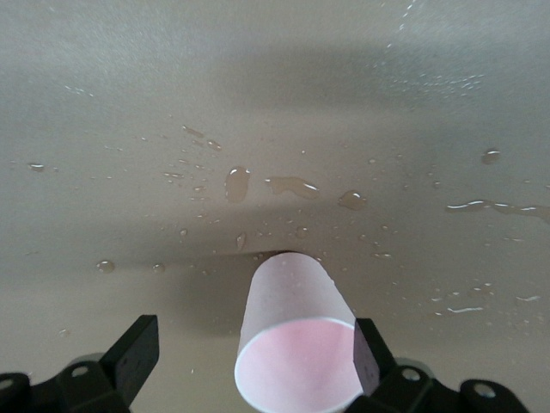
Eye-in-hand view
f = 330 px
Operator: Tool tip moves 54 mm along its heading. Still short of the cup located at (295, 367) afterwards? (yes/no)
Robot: no
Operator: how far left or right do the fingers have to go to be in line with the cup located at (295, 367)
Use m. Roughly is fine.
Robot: right 0.02 m
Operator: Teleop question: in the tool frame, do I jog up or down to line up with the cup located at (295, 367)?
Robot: down
